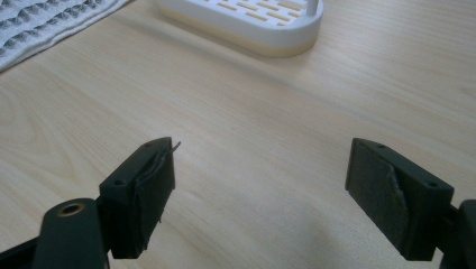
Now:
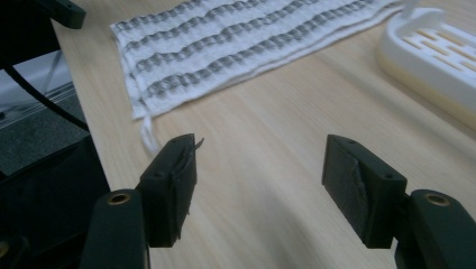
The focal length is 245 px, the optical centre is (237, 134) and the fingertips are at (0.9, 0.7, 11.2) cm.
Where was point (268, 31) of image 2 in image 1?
[65, 5]
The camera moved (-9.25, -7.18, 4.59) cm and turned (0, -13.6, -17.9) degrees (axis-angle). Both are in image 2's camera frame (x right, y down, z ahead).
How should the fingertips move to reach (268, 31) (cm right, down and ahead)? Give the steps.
In image 1: (65, 5)
Lens distortion: small
Without the rotation = (65, 5) rotated by (0, 13.6, 17.9) degrees = (181, -15)
Parallax in x = 181 - 268 = -87 px
Pixels from centre = 181 - 237 = -56 px
Depth = (focal length * move right - pixels from centre * move ahead) / parallax = (245 * (-9.25) - (-56) * 4.59) / (-87) = (-2266.25 - (-257.04)) / (-87) = -2009.21 / (-87) = 23.1 cm
Right of the camera = (x - centre x) * depth / focal length = (268 - 237) * 23.1 / 245 = 2.9 cm
Down from the camera = (y - centre y) * depth / focal length = (31 - 134) * 23.1 / 245 = -9.7 cm
Offset = (right, down, depth) - fingertips = (2.9, -9.7, 23.1) - (0.9, 0.7, 11.2) = (2.0, -10.4, 11.9) cm
Between the fingers? no
